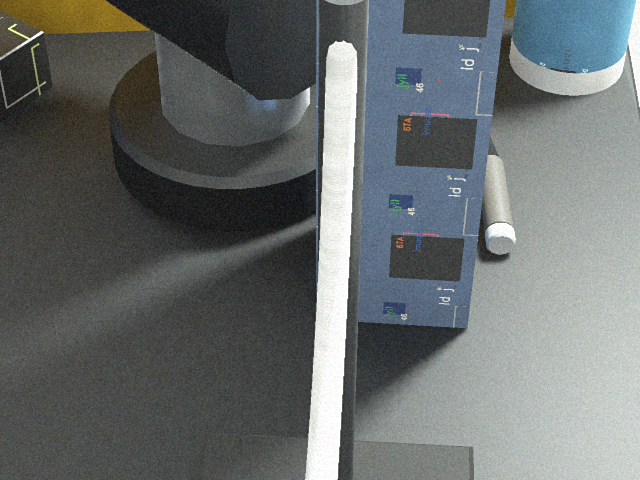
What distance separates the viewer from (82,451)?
1.843 ft

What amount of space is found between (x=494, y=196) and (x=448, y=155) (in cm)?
12.0

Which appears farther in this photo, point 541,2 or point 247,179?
point 541,2

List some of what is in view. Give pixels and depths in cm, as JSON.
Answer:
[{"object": "marker", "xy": [497, 206], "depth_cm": 65.1}]

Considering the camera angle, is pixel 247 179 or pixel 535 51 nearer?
pixel 247 179

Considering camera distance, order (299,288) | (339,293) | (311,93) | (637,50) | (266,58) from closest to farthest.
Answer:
1. (339,293)
2. (266,58)
3. (299,288)
4. (311,93)
5. (637,50)

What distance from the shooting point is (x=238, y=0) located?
1.835 ft

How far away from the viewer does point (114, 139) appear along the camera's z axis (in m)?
0.66

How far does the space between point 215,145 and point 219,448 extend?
0.17 metres

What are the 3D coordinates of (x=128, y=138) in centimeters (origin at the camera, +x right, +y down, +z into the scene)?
(-9.3, -4.9, 65.5)

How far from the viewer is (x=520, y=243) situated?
653 mm

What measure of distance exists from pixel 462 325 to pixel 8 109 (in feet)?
0.91

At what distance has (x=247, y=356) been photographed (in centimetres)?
60.0

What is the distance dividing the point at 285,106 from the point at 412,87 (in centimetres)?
13.9

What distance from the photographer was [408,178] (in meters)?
0.55

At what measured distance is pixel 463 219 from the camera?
0.57 m

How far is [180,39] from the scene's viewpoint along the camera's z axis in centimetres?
59.8

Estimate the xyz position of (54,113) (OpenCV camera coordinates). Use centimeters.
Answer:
(-14.3, -6.8, 72.4)
